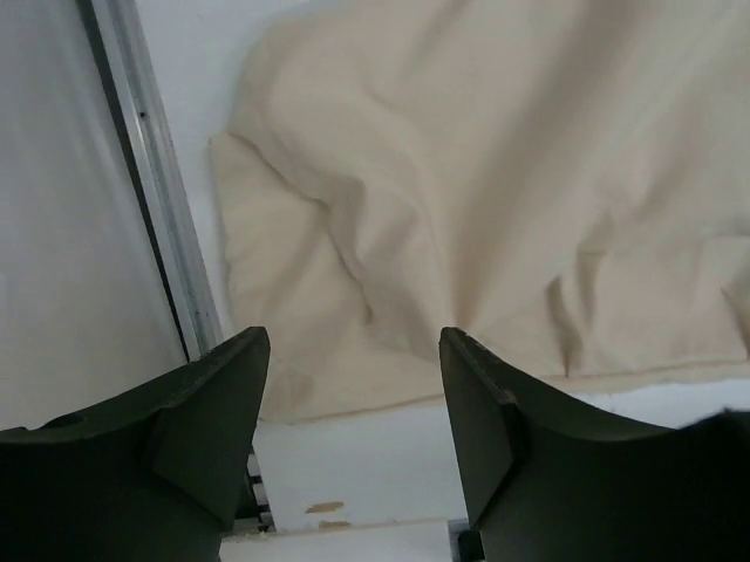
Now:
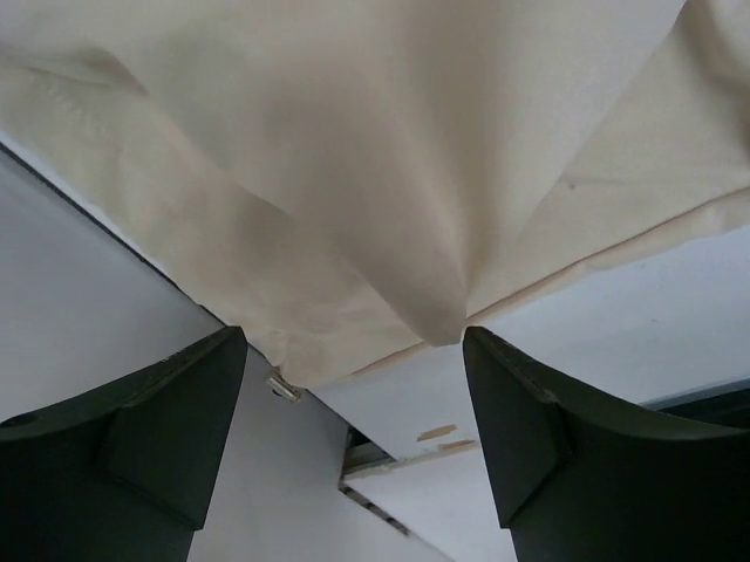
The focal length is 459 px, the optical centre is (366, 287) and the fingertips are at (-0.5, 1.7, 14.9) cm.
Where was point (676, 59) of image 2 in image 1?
[544, 303]
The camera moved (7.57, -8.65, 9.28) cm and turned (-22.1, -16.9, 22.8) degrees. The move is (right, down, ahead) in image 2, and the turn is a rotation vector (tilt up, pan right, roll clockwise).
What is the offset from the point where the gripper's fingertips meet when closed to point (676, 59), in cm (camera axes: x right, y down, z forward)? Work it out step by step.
Match in image 1: (544, 303)
Lens distortion: small
Without the rotation = (544, 303) rotated by (22.1, 16.9, -22.8) degrees = (703, -21)
Disparity in y = -21 - 59 = -80 px
Pixels from centre = -21 - 287 = -308 px
Depth = (focal length · move down - pixels from centre · move ahead) / disparity = (459 · (-8.65) - (-308) · 9.28) / (-80) = (-3970.35 - (-2858.24)) / (-80) = -1112.11 / (-80) = 13.9 cm
Right of the camera = (x - centre x) · depth / focal length = (676 - 366) · 13.9 / 459 = 9.4 cm
Down from the camera = (y - centre y) · depth / focal length = (59 - 287) · 13.9 / 459 = -6.9 cm
From the fingertips = (right, down, depth) - fingertips = (9.4, -6.9, 13.9) - (-0.5, 1.7, 14.9) = (9.9, -8.6, -1.0) cm
Between the fingers? no
